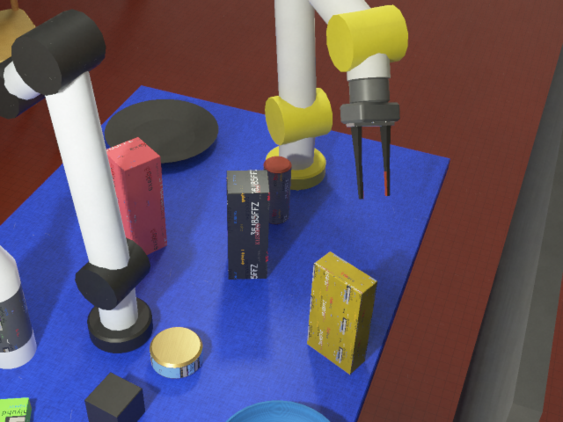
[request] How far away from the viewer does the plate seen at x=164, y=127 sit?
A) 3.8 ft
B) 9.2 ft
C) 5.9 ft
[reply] C) 5.9 ft
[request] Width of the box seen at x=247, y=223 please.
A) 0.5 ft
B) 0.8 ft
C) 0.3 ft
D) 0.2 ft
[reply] D) 0.2 ft
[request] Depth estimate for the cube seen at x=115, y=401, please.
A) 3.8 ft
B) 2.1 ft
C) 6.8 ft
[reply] A) 3.8 ft
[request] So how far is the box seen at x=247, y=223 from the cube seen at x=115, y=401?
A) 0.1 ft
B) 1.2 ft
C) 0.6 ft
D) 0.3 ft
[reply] B) 1.2 ft
